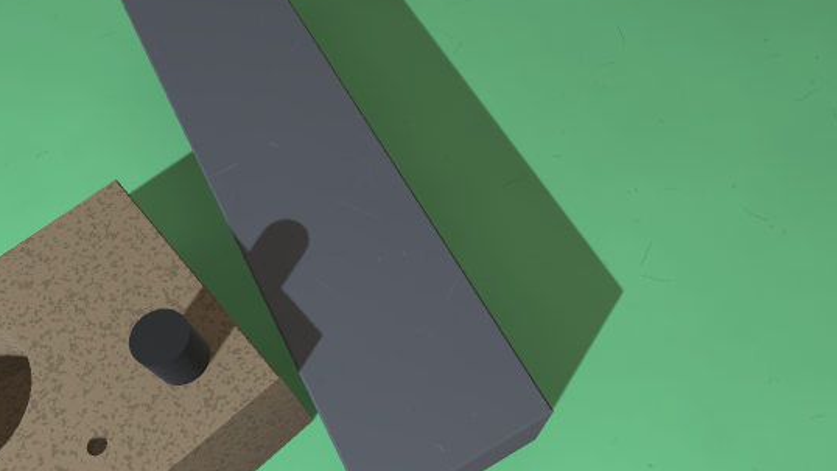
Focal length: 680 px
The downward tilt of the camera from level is 63 deg.
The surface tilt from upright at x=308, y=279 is 90 deg.
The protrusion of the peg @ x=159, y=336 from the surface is 0.02 metres.
